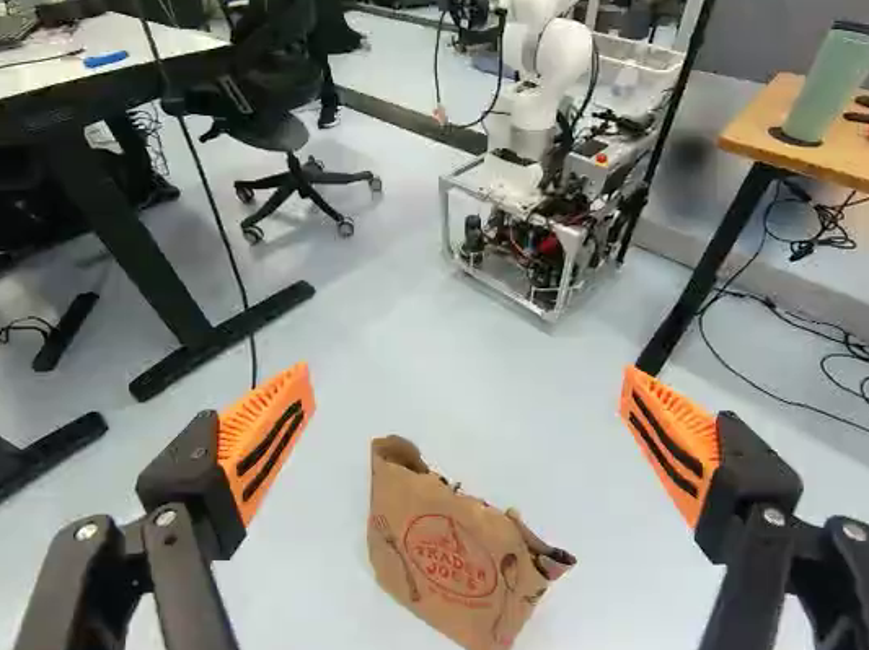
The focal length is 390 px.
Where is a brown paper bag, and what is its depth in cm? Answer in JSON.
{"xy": [447, 567], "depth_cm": 69.8}
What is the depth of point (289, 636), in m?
0.738
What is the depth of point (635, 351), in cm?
124.1
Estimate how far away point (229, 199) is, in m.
1.890
